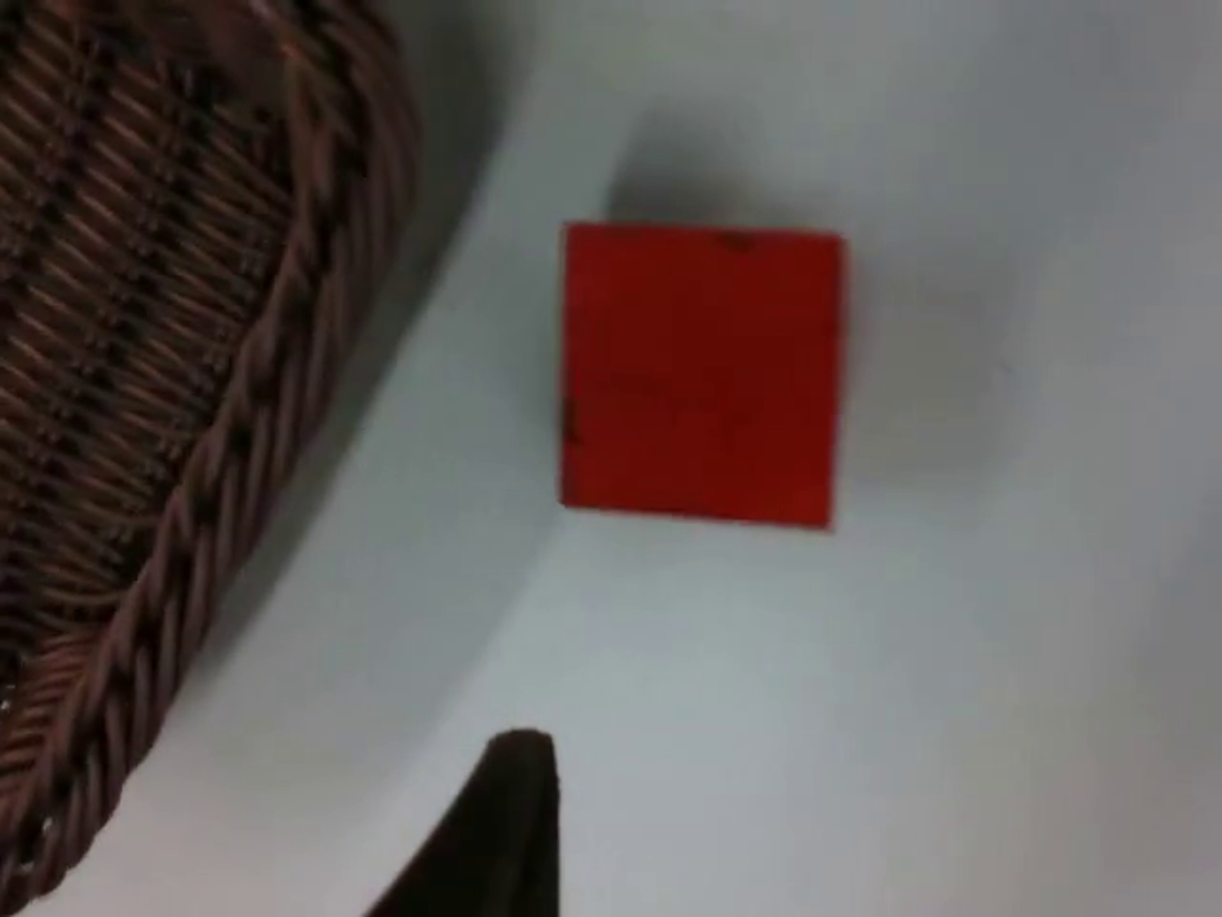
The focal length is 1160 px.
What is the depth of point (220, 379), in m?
0.246
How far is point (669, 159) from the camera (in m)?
0.240
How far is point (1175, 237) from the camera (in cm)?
23.1
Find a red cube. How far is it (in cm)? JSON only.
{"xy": [701, 333], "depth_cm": 19.5}
